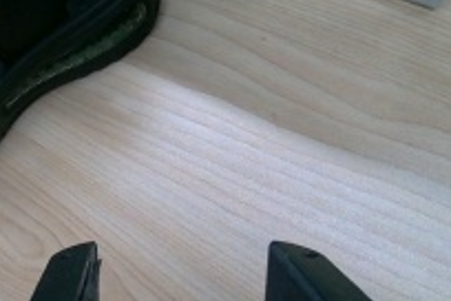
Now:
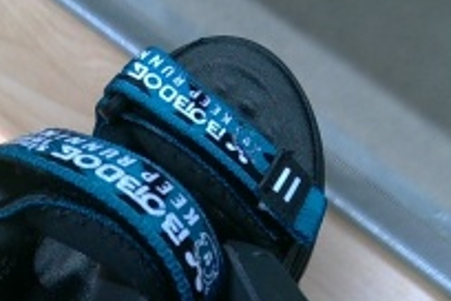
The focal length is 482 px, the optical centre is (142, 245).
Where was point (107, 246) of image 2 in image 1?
moved
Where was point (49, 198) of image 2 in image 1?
moved
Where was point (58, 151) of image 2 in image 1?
moved
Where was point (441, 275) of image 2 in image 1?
out of view
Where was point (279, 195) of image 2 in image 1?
out of view
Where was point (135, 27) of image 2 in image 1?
out of view
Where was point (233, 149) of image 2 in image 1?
out of view
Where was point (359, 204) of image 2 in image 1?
out of view
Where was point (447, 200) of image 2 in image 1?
out of view
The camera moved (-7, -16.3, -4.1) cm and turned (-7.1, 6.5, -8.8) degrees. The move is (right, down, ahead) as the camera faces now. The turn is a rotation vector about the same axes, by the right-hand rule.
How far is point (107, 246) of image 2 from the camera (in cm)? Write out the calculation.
Same point in image 1: it moved, so can't triangulate
Depth ≈ 9.0 cm
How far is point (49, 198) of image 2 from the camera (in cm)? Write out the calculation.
Same point in image 1: it moved, so can't triangulate
Depth ≈ 9.5 cm
